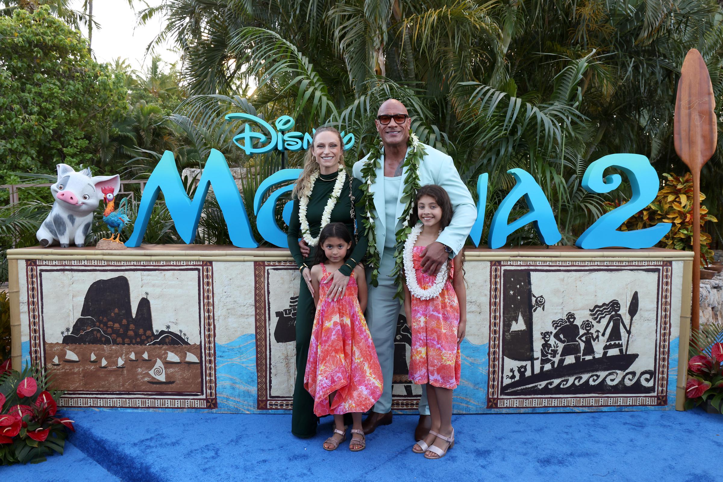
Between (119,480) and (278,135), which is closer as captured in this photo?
(119,480)

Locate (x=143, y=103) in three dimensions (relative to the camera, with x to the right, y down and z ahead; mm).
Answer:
(-8316, -5266, 18062)

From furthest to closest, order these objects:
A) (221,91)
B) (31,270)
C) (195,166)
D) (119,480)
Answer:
(195,166), (221,91), (31,270), (119,480)

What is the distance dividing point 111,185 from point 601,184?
369 centimetres

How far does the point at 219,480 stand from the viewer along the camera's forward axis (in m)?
2.58

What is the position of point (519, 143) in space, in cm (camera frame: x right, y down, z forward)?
(158, -97, 473)

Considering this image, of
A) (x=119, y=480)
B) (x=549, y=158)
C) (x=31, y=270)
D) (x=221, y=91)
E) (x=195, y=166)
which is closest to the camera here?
(x=119, y=480)

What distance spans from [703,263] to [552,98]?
2.46m

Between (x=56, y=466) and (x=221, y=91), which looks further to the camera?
(x=221, y=91)

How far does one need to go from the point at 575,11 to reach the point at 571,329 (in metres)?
6.21

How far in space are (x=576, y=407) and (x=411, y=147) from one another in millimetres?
2279

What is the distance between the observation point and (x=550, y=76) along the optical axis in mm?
8055

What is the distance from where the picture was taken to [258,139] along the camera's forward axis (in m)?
3.71

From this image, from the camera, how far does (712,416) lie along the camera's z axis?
134 inches

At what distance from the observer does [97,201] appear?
3518 millimetres

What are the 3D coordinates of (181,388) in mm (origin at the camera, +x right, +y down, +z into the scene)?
(-1317, 1077, 3453)

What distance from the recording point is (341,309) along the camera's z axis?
2.84 m

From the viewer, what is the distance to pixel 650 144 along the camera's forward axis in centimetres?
1041

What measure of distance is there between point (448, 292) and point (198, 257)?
70.0 inches

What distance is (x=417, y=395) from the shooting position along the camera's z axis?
3457 mm

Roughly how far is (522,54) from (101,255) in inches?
284

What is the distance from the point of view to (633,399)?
138 inches

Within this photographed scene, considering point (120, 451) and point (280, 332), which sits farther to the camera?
point (280, 332)
